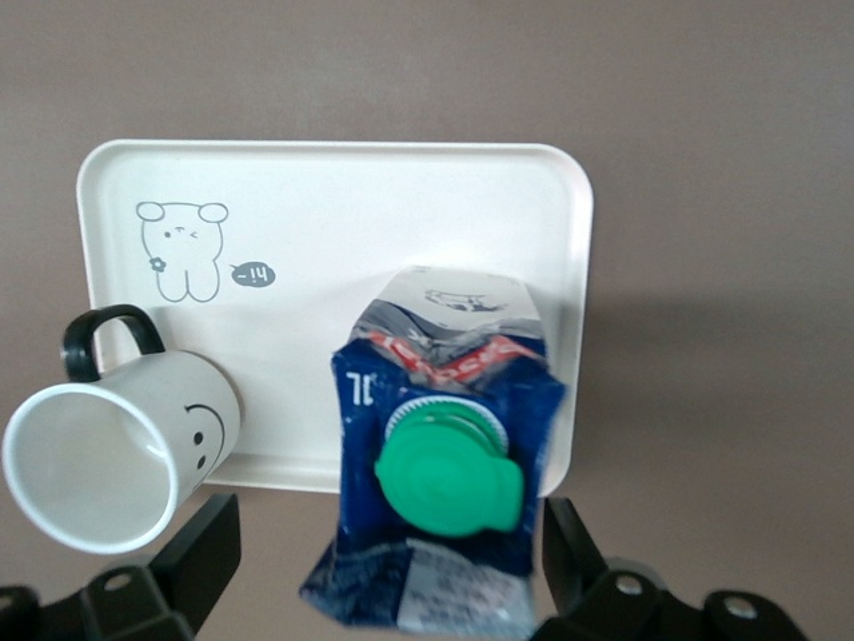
Between the claim that the green cap at (449,480) is further left than the cup and the claim that the cup is further left than the green cap at (449,480), which is correct, the second claim or the first claim?
=> The second claim
At a constant speed, which of the green cap at (449,480) or the cup would the camera reach sooner if heading straight for it?
=> The green cap
If this camera image were flipped horizontally twice, which side of the green cap at (449,480) would the cup be on: right or left?
=> Left
Would the lens need a shorter focus distance for the cup than for the green cap at (449,480)?
=> No
